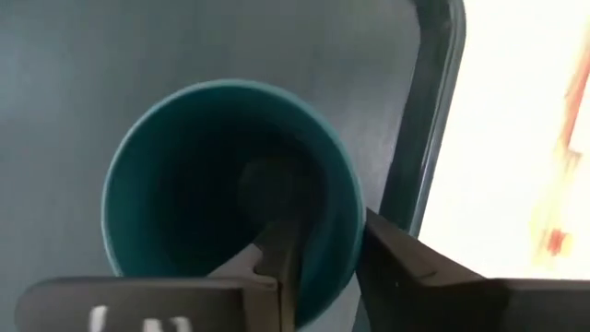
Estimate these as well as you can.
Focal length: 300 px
Q1. how about the cup located at [221, 185], is it farther than 42 centimeters from the camera
A1. nope

Q2. camera to the point at [142, 54] distance pls
A2. 20.1 centimeters

Q3. I want the one farther from the camera, the point at [304, 200] or the point at [534, 163].
A3. the point at [534, 163]

Q4. What's the straight distance from the point at [467, 218] over to the cup located at [221, 185]?
A4. 18.5 centimeters

Q5. Give the depth of the point at [17, 183] relative to the camera.
A5. 19.7 centimeters

Q6. For my depth test, please say which of the point at [467, 218] and the point at [166, 142] is the farther object.
A6. the point at [467, 218]

